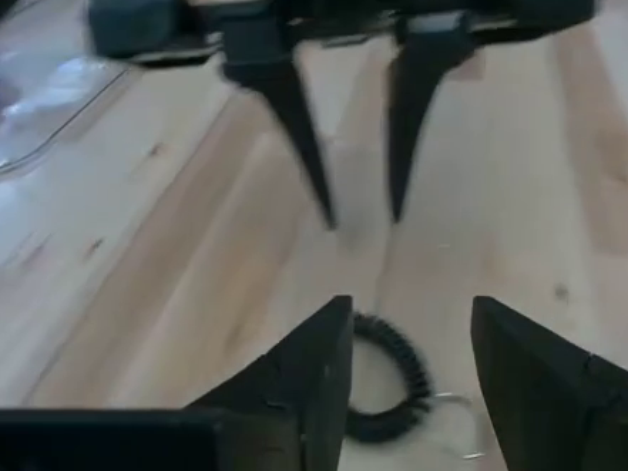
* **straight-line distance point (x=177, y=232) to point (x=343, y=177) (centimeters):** 9.3
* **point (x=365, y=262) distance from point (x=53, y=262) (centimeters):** 15.0
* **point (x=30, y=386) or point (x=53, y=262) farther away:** point (x=53, y=262)
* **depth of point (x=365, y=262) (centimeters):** 21.6
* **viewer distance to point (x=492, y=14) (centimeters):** 16.7
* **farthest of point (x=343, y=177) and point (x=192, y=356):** point (x=343, y=177)
